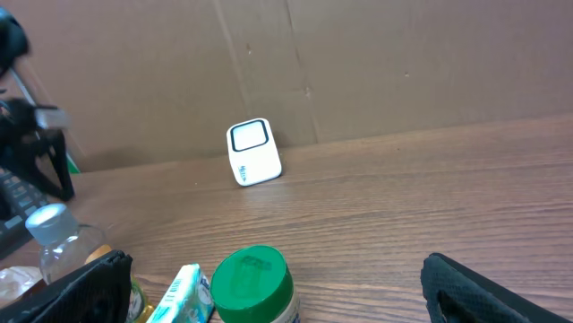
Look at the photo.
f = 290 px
> The green-lidded jar sideways from the fingers: how far?
left by 2.3 centimeters
